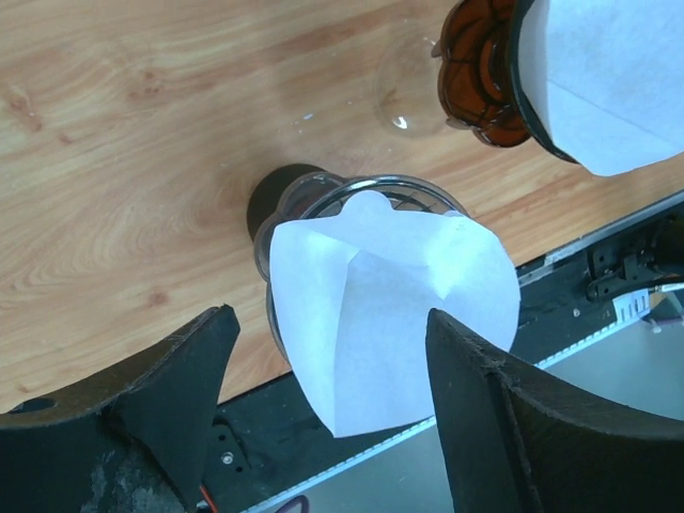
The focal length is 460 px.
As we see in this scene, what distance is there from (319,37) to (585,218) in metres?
0.331

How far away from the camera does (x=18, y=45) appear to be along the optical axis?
1.031 feet

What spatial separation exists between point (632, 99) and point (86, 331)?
0.400m

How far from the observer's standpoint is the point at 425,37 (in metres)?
0.397

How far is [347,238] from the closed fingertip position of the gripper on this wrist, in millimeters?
33

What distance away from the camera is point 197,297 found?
395 millimetres

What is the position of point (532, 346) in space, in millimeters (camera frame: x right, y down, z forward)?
(209, 99, 510)

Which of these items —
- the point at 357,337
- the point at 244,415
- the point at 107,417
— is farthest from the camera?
the point at 244,415

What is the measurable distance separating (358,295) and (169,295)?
26.2cm

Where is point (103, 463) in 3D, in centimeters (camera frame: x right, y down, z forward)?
(-3.4, 2.9, 6.4)

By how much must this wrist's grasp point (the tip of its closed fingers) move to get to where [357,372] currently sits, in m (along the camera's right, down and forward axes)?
(0.011, 0.027, 0.033)

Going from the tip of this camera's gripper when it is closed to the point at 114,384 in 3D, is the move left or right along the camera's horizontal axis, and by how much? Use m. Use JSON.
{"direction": "left", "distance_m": 0.036}

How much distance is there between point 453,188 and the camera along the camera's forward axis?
440 millimetres

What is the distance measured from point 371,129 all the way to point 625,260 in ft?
1.051

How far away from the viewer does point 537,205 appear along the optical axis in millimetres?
472

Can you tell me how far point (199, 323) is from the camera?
122 mm

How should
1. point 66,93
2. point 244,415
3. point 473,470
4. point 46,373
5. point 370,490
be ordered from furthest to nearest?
point 370,490 → point 244,415 → point 46,373 → point 66,93 → point 473,470

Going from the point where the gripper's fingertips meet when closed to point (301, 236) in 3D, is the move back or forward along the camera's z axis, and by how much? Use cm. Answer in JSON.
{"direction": "forward", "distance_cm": 1.9}

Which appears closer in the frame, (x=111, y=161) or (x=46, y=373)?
(x=111, y=161)

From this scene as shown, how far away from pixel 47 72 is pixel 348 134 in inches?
9.09

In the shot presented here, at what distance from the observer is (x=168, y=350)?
10.1cm

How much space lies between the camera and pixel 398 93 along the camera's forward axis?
40.2 centimetres

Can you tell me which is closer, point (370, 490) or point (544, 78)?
point (544, 78)

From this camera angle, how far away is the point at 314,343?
0.582 ft

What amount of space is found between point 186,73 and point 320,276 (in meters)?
0.256

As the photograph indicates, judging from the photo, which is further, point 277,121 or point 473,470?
point 277,121

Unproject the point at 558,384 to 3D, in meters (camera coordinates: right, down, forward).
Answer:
(0.041, 0.024, 0.088)
